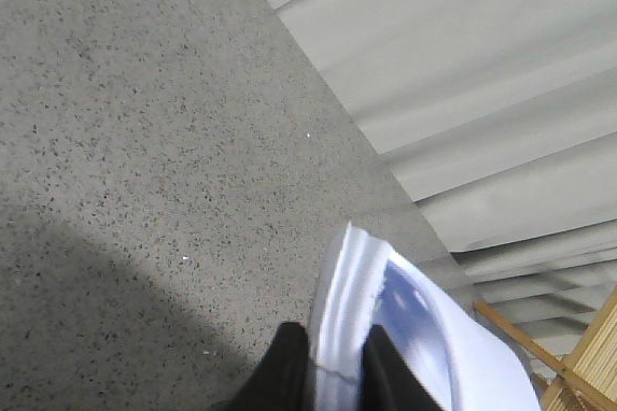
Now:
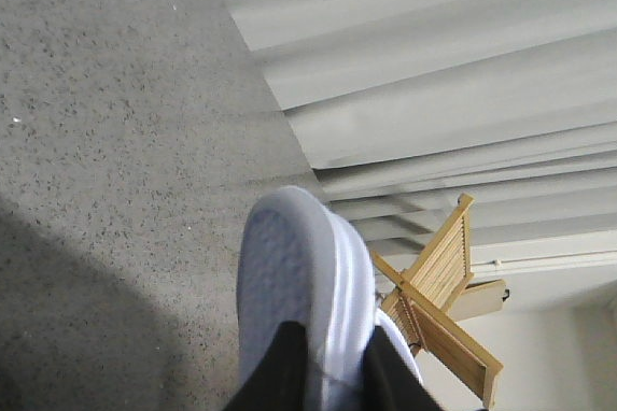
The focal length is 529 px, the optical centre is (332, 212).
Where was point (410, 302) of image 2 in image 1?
[577, 393]
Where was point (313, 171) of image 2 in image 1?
[452, 255]
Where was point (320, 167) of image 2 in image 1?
[458, 250]
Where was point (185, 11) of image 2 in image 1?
[317, 135]
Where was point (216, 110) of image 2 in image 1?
[350, 215]
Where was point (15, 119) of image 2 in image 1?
[184, 258]
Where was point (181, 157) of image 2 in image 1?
[319, 265]
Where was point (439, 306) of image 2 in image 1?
[614, 395]
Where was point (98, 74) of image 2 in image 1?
[247, 207]
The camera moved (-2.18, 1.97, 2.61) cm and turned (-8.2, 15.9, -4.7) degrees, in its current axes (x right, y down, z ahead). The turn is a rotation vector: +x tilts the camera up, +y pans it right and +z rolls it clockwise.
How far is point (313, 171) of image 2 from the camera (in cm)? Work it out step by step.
In image 1: (452, 255)
Lens distortion: small
Corrected for the turn = (452, 255) rotated by (8.2, -15.9, 4.7) degrees = (302, 182)
Parallax in x = 302 - 313 = -11 px
Pixels from centre = 302 - 332 = -30 px
Depth = (focal length * move right - pixels from centre * move ahead) / parallax = (529 * (-2.18) - (-30) * 2.61) / (-11) = (-1153.22 - (-78.3)) / (-11) = -1074.92 / (-11) = 97.7 cm
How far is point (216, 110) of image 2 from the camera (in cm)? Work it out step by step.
In image 1: (350, 215)
Lens distortion: small
Corrected for the turn = (350, 215) rotated by (8.2, -15.9, 4.7) degrees = (203, 133)
Parallax in y = 133 - 110 = 23 px
Pixels from centre = 133 - 212 = -79 px
Depth = (focal length * move down - pixels from centre * move ahead) / parallax = (529 * 1.97 - (-79) * 2.61) / 23 = (1042.13 - (-206.19)) / 23 = 1248.32 / 23 = 54.3 cm
